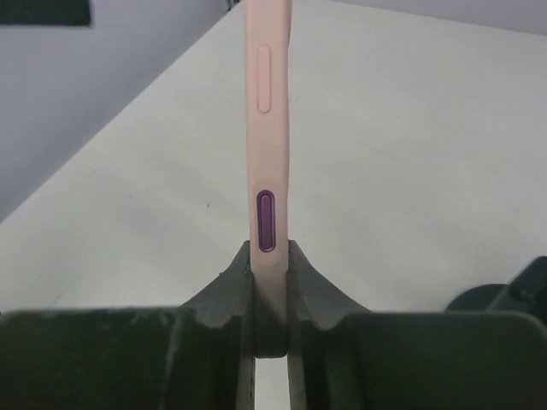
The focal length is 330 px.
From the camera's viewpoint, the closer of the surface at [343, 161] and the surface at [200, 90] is the surface at [343, 161].
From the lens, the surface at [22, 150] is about 56.6 centimeters away.
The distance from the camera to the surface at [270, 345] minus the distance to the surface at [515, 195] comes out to -22.7 centimeters.
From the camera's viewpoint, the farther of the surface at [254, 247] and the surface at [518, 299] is the surface at [518, 299].
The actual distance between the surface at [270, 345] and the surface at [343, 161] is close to 33.0 centimeters.
